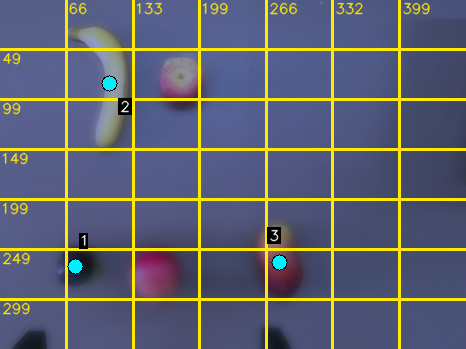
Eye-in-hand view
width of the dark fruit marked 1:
0.07 m.
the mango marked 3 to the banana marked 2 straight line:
0.37 m.
